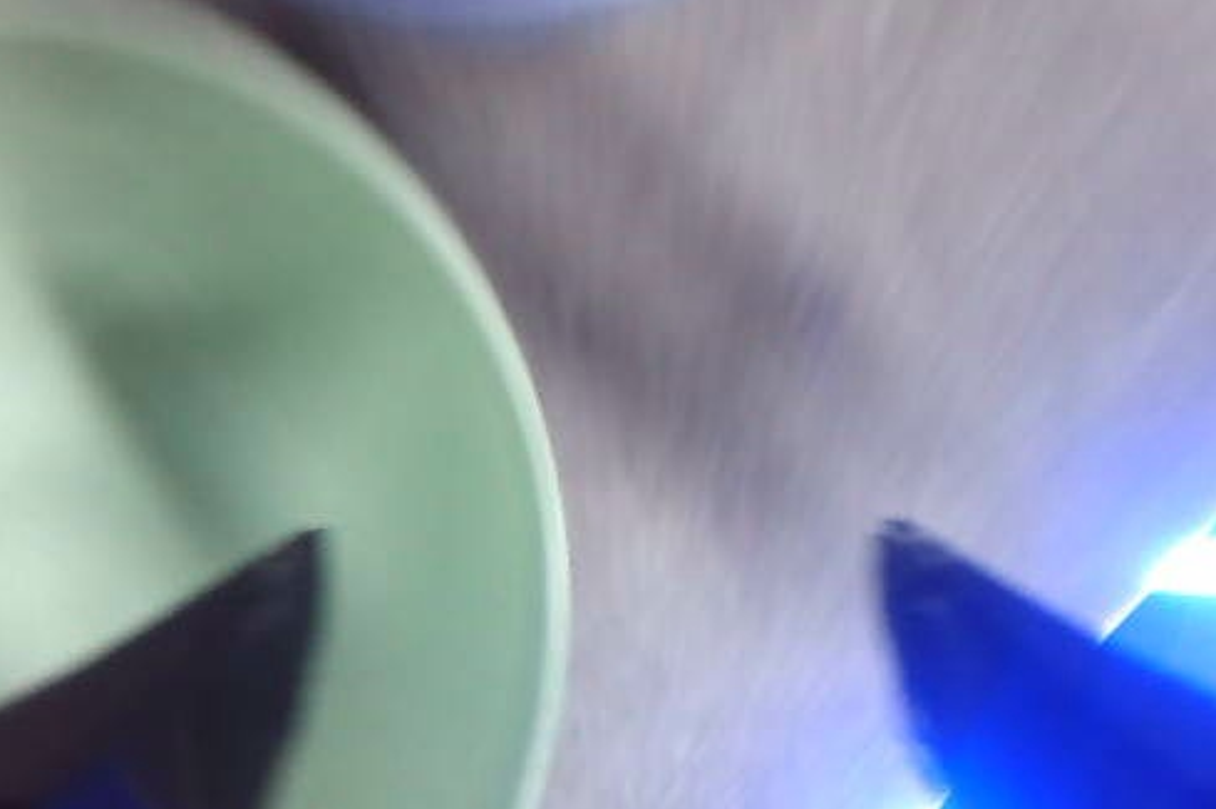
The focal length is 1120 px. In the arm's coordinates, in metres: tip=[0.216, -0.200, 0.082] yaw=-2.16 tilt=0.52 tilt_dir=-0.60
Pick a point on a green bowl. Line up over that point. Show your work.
Green bowl: pixel (142, 321)
Where the gripper would land: (603, 545)
Gap right in the image ~ -0.083 m
Gap up in the image ~ 0.041 m
Image right, in the arm's axes = (cos(yaw), sin(yaw)) = (cos(-2.16), sin(-2.16)) = (-0.556, -0.831)
Image up, in the arm's axes = (-sin(yaw), cos(yaw)) = (0.831, -0.556)
Move = gap right * image right + gap up * image up = -0.083 * (-0.556, -0.831) + 0.041 * (0.831, -0.556) = (0.080, 0.046) m
New position = tip + move = (0.216, -0.200) + (0.080, 0.046) = (0.296, -0.154) m
Distance to move = sqrt(0.080**2 + 0.046**2) = 0.092 m
Already lined up (within 0.02 m)? 0.092 >= 0.02, so no
